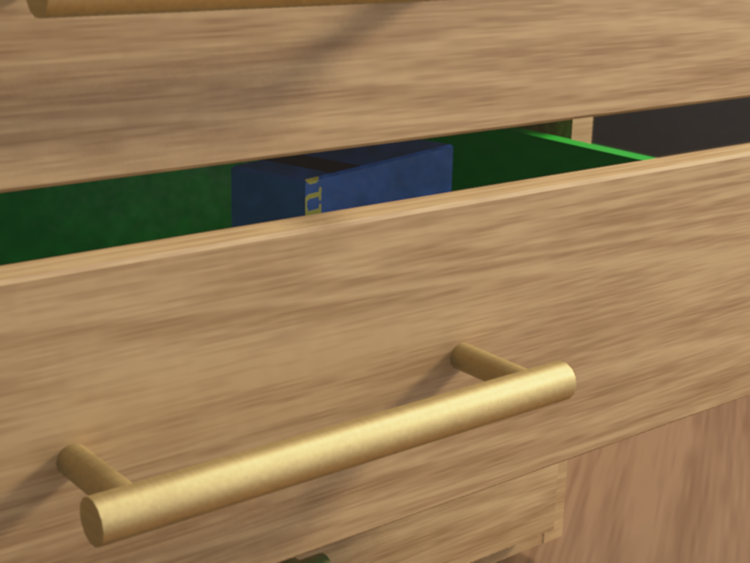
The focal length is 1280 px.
In this photo, of the spot at (681, 421) and the spot at (199, 525), the one closer to the camera is the spot at (199, 525).
Seen from the camera, the spot at (88, 182) lies at a depth of 0.507 meters.
Measured from the camera, the spot at (575, 328) is 0.393 meters away.
The depth gap between the spot at (87, 53) and the farther spot at (195, 214) is 0.257 meters.
